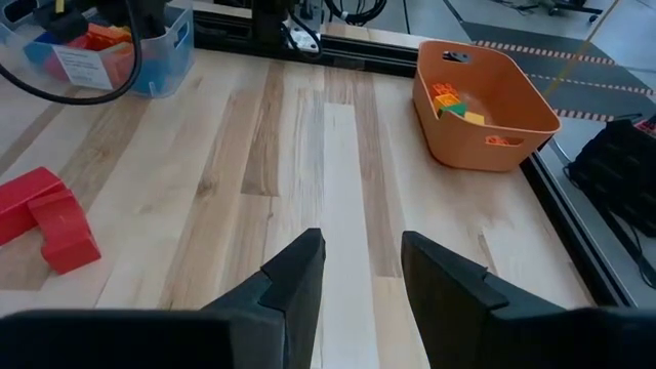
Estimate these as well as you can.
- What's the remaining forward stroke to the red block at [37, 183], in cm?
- about 16.5 centimeters
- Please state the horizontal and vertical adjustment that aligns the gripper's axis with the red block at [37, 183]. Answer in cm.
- left: 26.0 centimeters, down: 4.0 centimeters
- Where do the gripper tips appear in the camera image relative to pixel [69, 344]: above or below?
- above
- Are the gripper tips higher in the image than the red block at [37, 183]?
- no
